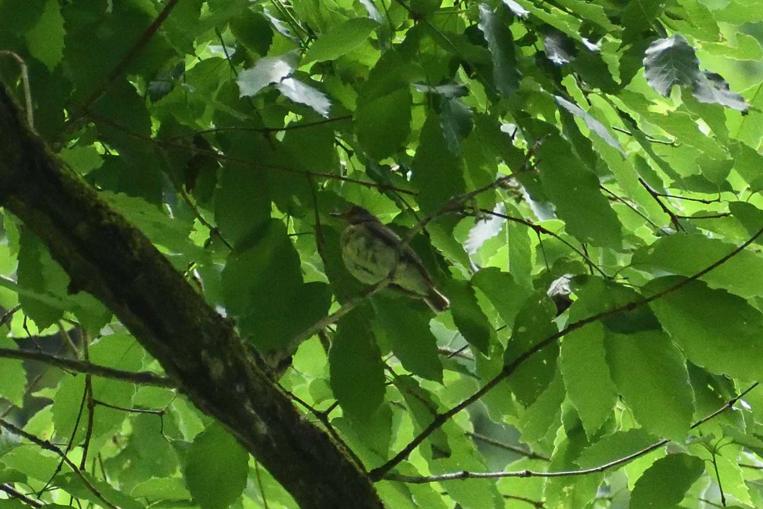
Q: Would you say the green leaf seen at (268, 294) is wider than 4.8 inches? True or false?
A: False.
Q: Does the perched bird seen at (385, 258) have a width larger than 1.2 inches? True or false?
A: True.
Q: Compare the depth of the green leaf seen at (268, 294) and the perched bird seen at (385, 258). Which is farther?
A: The perched bird.
